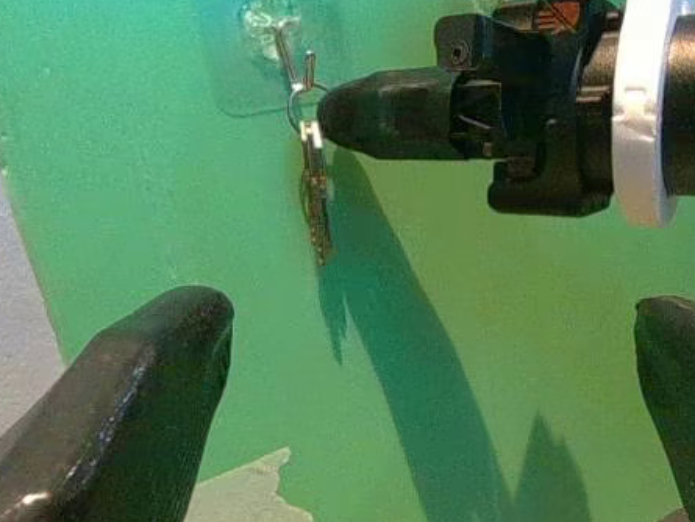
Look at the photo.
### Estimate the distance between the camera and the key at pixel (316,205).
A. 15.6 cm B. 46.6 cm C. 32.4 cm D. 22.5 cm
D

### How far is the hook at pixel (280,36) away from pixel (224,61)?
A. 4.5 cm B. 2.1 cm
B

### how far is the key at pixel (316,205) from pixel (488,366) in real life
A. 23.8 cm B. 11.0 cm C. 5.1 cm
B

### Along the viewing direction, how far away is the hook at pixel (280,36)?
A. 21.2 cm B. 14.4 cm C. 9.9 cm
A

